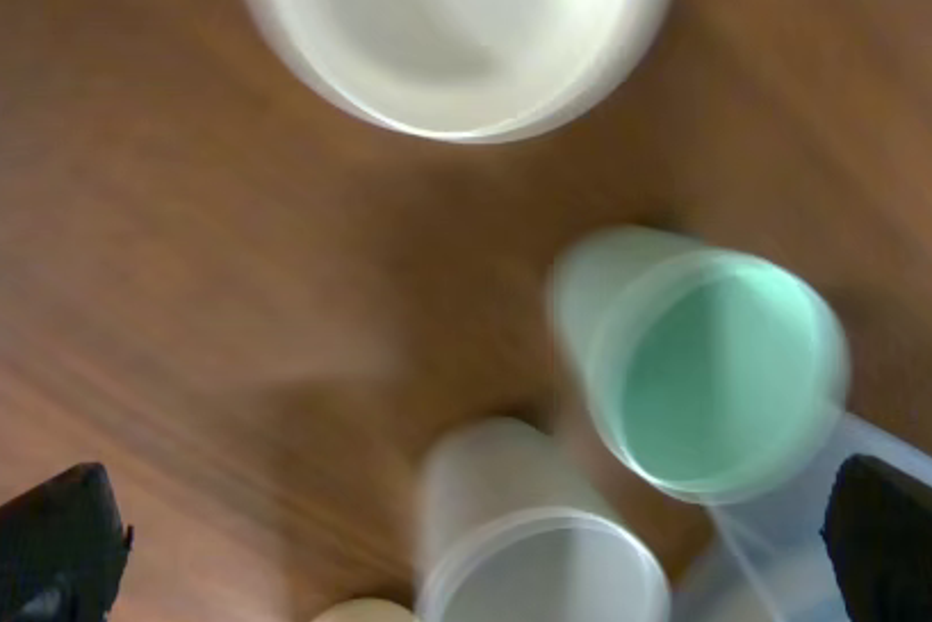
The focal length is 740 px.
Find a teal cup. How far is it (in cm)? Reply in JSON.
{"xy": [700, 338], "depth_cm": 26.2}
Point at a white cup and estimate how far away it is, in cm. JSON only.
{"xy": [538, 575], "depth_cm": 26.0}
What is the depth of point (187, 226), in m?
0.262
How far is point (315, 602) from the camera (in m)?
0.310
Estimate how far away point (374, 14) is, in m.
0.255
